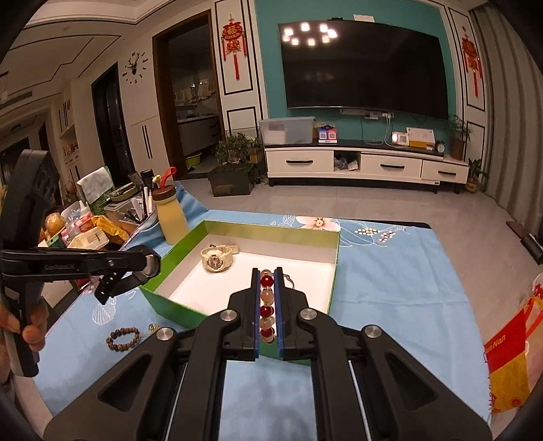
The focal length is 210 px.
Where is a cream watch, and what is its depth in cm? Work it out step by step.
Pixel: (217, 259)
Edges: (201, 258), (233, 259)
Apparent size = sqrt((233 - 201)**2 + (259 - 258)**2) = 32 px
Real size ~ 6.1 cm
Depth = focal length * real size / apparent size = 210 * 6.1 / 32 = 40.0 cm
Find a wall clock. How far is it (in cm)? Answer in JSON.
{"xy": [132, 66], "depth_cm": 183.5}
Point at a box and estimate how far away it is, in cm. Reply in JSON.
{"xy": [278, 130], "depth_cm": 166.0}
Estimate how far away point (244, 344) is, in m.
0.066
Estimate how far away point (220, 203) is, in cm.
177.8
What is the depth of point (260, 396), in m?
0.182
